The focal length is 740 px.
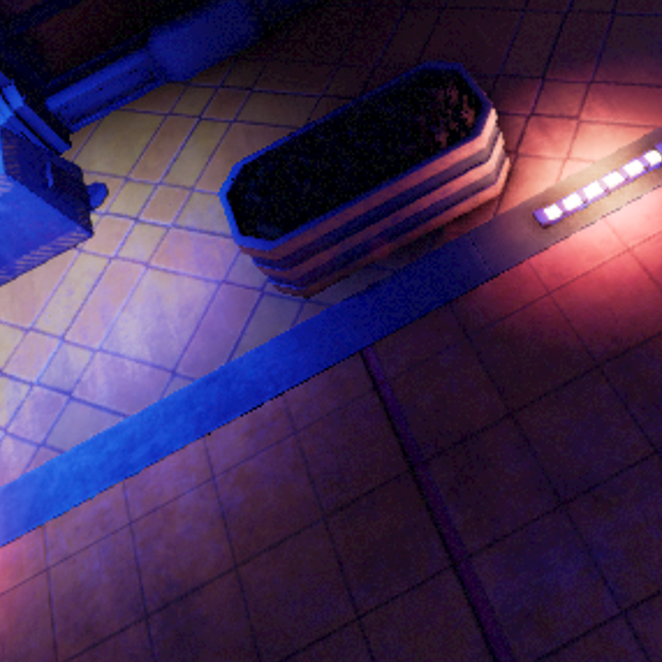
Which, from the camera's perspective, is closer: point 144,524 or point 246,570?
point 246,570

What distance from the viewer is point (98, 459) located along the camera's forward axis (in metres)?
6.38

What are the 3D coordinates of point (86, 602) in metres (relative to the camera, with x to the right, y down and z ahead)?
(-1.70, 1.90, 5.88)

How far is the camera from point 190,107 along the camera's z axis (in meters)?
8.04

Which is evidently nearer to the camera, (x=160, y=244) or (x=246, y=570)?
(x=246, y=570)

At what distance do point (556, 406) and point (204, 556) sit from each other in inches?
107

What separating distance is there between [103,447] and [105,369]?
735 millimetres

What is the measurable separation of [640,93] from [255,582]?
4.91 m

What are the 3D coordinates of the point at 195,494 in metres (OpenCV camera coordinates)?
(-0.97, 1.18, 5.92)

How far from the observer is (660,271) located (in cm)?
521

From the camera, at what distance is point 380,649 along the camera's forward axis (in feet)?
16.1

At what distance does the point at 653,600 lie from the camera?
173 inches

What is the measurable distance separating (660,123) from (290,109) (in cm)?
363

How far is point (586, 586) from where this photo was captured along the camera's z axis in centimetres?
458

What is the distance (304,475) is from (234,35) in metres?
4.99

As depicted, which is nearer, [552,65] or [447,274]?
[447,274]

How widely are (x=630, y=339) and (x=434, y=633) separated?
2.34 meters

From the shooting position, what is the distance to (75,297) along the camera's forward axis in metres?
7.35

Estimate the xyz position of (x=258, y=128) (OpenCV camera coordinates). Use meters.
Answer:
(-0.72, -2.09, 7.50)

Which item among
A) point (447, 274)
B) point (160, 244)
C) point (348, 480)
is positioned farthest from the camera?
point (160, 244)

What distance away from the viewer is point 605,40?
20.8 feet

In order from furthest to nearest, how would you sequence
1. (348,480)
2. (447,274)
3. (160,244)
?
1. (160,244)
2. (447,274)
3. (348,480)

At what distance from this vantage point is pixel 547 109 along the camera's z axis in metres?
6.24
